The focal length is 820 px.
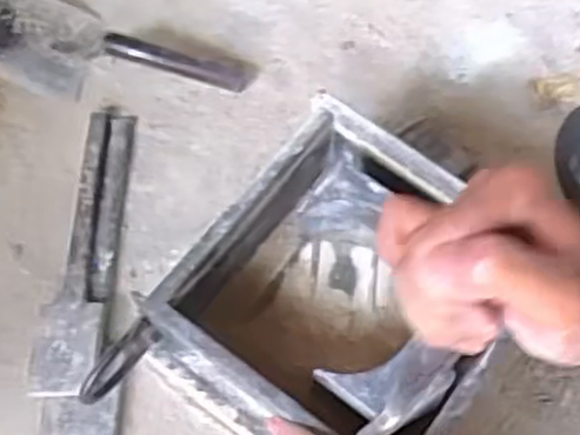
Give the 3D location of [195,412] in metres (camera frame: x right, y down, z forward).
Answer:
(-0.079, 0.164, 0.689)

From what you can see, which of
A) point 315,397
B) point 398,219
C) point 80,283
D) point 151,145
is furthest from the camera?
point 151,145

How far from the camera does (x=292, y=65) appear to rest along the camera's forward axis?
0.825 metres

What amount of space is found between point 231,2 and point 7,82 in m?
0.236

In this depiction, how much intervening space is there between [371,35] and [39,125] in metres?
0.338

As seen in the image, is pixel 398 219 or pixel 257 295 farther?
pixel 257 295

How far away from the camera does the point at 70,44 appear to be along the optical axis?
33.32 inches

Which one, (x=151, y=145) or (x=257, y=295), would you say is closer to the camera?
(x=257, y=295)

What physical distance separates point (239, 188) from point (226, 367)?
0.244 meters

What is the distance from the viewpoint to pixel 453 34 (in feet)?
2.749

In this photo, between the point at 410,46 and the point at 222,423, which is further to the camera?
the point at 410,46

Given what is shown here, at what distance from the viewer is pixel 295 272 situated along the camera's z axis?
0.684 meters

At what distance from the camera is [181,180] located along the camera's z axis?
785 mm

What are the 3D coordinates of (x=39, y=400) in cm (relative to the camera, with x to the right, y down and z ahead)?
(-20.8, 15.3, 69.0)

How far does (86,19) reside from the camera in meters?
0.862

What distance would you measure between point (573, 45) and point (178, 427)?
54.3 cm

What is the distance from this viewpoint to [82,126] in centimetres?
81.2

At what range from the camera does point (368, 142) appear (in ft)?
2.133

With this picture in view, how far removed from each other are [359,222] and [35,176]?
0.332 metres

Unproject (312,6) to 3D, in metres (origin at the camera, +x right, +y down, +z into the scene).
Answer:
(0.024, -0.216, 0.853)

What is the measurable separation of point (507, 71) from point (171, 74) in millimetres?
336

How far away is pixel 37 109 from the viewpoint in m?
0.813

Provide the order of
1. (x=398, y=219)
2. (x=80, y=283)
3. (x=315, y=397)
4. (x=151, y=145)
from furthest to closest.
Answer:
(x=151, y=145) → (x=80, y=283) → (x=315, y=397) → (x=398, y=219)
